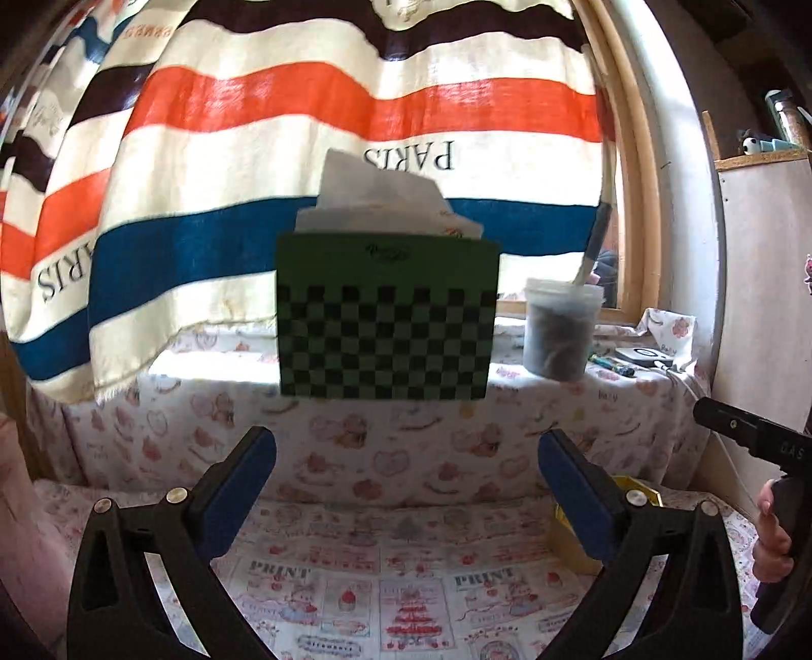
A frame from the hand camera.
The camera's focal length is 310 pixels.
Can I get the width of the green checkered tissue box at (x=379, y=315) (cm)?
Something like 16.8 cm.
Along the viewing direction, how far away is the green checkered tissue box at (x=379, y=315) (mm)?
Depth: 230 mm.
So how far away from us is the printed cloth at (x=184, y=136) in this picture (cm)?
Roughly 17.7 cm.
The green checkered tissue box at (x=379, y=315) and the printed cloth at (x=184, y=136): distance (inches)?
Around 9.5 in, point to point.
